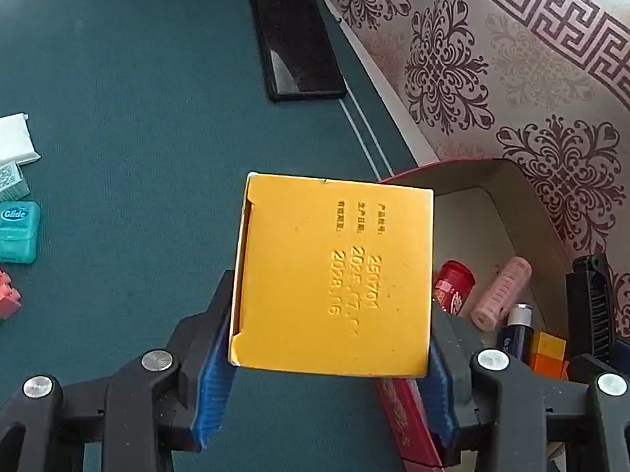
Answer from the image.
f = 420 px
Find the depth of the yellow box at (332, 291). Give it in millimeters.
Approximately 90 millimeters
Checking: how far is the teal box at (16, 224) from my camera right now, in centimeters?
Approximately 25.5 centimeters
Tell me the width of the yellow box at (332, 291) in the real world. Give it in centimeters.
Approximately 4.5 centimeters
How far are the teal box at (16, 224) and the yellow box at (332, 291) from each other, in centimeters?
Approximately 28.8 centimeters
